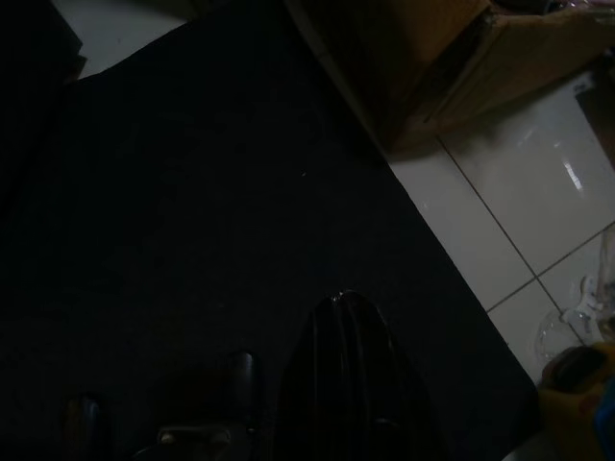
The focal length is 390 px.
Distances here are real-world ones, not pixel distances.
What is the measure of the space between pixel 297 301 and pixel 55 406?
0.408 meters

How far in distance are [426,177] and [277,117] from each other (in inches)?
11.39

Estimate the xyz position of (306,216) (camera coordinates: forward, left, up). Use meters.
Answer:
(0.671, 0.004, 0.017)

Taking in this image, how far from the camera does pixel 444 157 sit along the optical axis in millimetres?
715

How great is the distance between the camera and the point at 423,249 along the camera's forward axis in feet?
2.230

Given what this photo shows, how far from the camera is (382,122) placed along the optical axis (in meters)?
0.624

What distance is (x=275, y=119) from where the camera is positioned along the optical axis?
68.1cm

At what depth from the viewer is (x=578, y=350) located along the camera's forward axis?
67.5 cm

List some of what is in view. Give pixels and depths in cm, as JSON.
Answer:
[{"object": "black floor mat", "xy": [212, 192], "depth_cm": 66.9}]

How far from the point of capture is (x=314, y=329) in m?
0.089

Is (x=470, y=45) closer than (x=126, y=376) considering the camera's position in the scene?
Yes

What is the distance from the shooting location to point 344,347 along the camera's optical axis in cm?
8.0

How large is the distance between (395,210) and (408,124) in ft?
0.535

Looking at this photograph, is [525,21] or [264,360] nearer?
[525,21]

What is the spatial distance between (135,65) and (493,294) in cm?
76.5

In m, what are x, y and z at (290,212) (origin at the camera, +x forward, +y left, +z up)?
(0.670, 0.030, 0.023)

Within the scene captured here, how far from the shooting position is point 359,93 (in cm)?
66.5

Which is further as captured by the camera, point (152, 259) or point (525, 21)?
point (152, 259)
